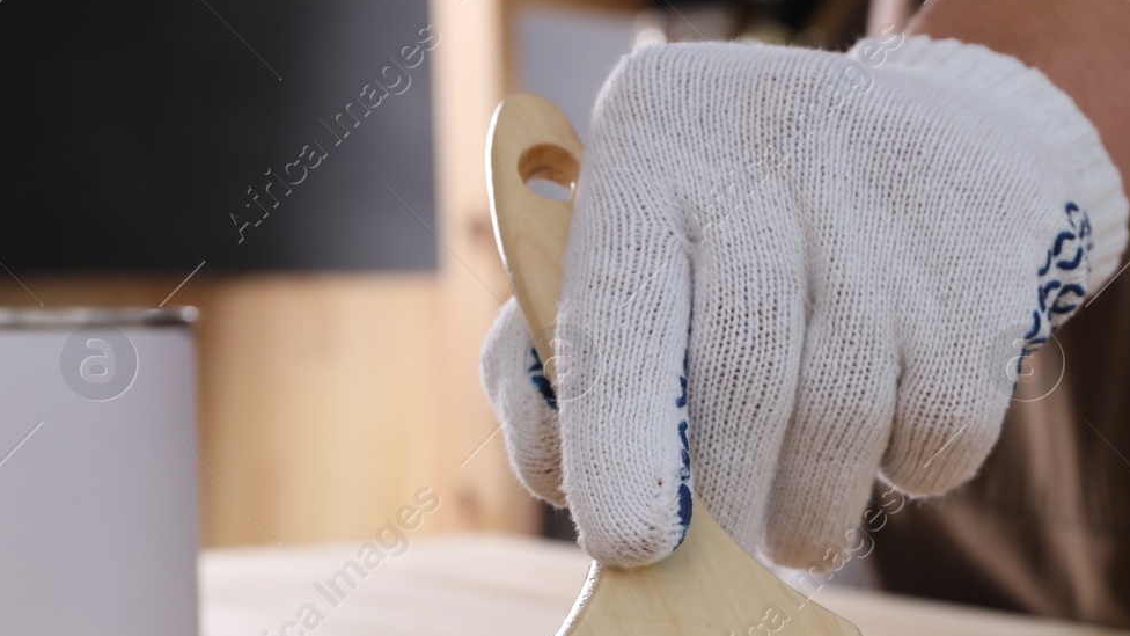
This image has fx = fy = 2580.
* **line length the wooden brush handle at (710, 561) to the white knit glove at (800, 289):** 2.7 inches
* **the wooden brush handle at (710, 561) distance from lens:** 21.0 inches
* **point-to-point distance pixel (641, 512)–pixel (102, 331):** 7.7 inches
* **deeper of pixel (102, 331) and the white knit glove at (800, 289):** Pixel (102, 331)
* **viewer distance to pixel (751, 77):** 22.6 inches
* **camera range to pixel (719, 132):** 22.3 inches
